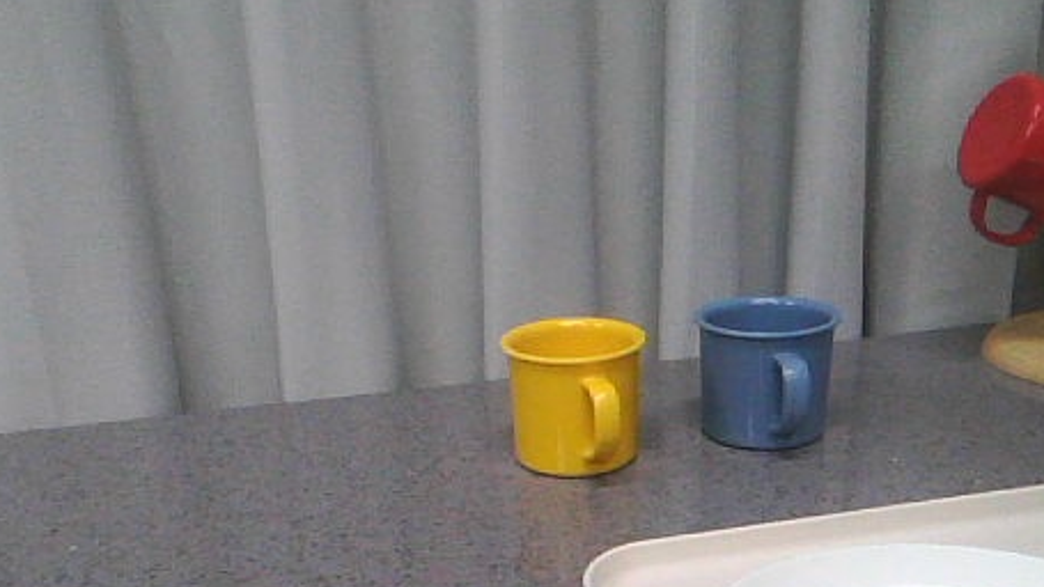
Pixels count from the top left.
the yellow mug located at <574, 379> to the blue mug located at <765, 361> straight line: 0.107 metres
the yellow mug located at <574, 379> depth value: 0.582 metres
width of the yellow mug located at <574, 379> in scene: 0.068 metres
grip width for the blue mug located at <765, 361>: 0.069 metres
